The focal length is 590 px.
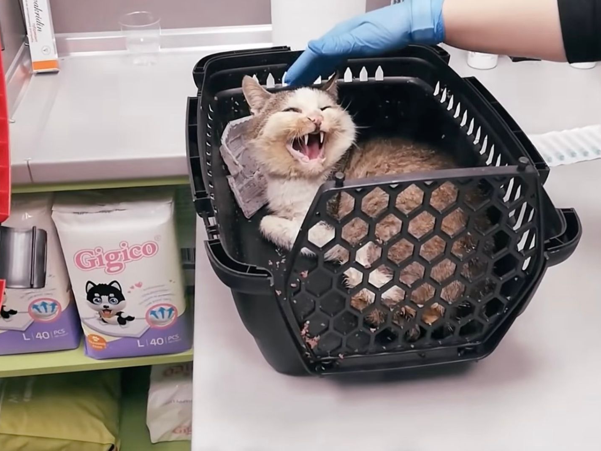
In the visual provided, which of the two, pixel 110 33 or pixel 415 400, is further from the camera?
pixel 110 33

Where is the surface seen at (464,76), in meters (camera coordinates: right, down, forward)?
(0.31, -0.28, 1.11)

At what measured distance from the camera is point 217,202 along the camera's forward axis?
2.38ft

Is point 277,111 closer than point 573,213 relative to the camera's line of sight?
No

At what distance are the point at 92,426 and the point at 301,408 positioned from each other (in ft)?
2.94

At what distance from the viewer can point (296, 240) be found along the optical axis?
543 millimetres

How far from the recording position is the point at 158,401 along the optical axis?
1.40 meters

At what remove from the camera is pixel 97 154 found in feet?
3.11

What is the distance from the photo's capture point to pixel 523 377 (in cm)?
67

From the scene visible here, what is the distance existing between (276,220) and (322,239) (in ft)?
0.26

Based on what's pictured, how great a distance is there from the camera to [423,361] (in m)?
0.63

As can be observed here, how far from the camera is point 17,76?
1.15 meters

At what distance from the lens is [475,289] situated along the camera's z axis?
657 mm

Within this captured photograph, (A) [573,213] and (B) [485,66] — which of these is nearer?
(A) [573,213]

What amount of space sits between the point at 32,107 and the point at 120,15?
343mm

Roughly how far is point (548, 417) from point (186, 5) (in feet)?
3.57

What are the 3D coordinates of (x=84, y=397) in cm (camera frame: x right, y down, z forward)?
(-51, 40, 139)

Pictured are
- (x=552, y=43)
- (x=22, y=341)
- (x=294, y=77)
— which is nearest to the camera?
(x=552, y=43)

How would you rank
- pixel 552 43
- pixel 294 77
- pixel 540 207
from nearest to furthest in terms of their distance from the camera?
1. pixel 540 207
2. pixel 552 43
3. pixel 294 77

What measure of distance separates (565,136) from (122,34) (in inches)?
35.9

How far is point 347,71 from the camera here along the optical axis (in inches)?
38.2

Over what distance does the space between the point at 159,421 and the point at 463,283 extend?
3.35 ft

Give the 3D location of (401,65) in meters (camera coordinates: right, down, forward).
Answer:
(0.16, -0.25, 0.93)
